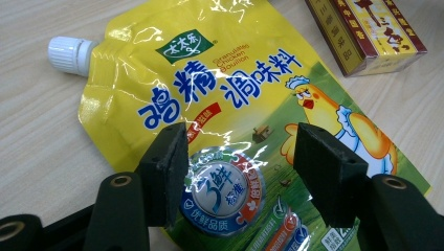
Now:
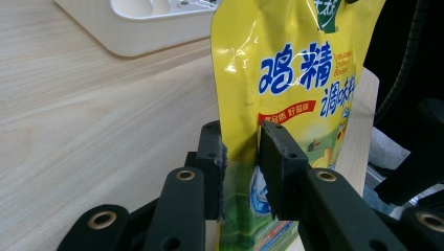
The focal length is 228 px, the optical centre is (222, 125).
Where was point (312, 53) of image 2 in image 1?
moved
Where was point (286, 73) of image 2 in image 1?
moved
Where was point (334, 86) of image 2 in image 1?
moved
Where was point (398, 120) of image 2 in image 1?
out of view
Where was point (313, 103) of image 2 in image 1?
moved
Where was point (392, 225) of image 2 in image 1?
on the gripper
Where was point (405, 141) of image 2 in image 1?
out of view
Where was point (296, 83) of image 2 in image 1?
moved
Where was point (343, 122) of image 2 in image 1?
moved
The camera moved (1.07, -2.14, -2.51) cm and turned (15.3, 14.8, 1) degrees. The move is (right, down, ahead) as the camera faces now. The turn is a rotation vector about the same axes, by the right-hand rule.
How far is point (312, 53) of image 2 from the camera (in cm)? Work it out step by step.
Same point in image 1: it moved, so can't triangulate
Estimated depth ≈ 11.9 cm
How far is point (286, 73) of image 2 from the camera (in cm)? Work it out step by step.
Same point in image 1: it moved, so can't triangulate
Estimated depth ≈ 11.1 cm
